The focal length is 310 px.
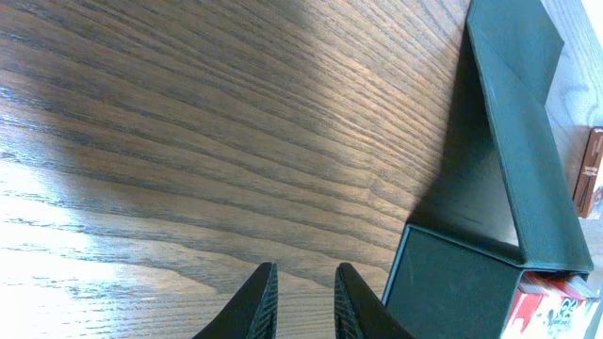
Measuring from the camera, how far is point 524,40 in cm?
30.0

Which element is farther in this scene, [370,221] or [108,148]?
[370,221]

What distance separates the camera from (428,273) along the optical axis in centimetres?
22.0

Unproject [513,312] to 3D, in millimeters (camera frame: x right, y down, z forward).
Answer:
(127, 86, 182)

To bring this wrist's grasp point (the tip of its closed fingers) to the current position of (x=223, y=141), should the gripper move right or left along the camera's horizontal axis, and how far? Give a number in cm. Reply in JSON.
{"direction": "left", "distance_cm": 3.6}

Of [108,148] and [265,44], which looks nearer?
[108,148]

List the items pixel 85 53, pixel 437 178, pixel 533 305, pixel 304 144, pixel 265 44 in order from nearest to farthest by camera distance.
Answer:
pixel 85 53, pixel 265 44, pixel 304 144, pixel 533 305, pixel 437 178

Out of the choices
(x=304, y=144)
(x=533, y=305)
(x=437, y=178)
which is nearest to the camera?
(x=304, y=144)

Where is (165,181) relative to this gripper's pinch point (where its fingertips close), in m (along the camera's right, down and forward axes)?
(-0.058, -0.029, 0.036)

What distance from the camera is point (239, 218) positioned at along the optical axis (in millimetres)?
155

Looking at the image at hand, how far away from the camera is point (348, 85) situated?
0.180 meters

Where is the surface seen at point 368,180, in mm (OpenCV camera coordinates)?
(44, 7, 206)

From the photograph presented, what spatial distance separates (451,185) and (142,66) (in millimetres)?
253

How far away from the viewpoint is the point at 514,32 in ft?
0.935

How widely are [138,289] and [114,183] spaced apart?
49 mm

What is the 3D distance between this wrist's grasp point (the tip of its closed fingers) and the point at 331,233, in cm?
10.1

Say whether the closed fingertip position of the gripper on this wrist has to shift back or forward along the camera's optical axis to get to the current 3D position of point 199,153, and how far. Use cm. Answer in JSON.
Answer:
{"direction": "forward", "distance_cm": 4.2}

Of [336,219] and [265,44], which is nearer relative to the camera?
[265,44]

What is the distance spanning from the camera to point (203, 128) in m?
0.136

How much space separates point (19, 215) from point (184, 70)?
0.079 m

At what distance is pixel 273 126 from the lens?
0.513 feet

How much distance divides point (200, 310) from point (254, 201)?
6.0 centimetres

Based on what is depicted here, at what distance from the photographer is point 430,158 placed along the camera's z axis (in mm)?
244

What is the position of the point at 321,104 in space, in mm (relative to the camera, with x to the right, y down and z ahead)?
(10, -37, 171)

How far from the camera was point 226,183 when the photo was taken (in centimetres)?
14.7

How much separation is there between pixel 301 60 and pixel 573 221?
30.0 centimetres

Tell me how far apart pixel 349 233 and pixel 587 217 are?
56.5 cm
